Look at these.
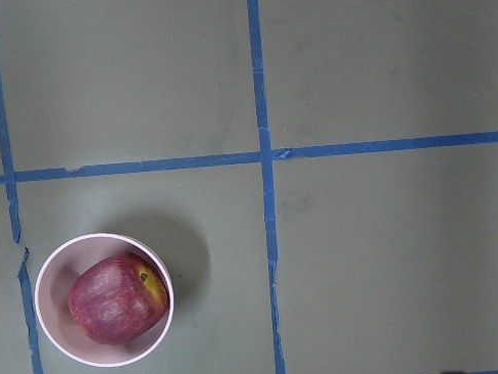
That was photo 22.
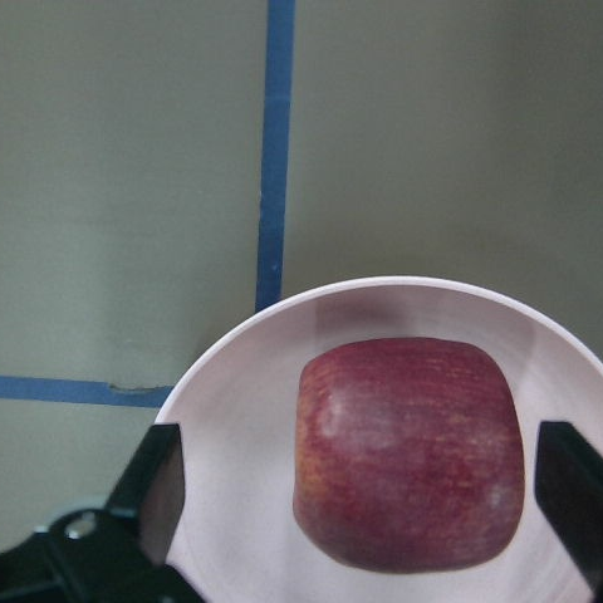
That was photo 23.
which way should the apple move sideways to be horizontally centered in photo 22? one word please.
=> right
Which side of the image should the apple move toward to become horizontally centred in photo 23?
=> left
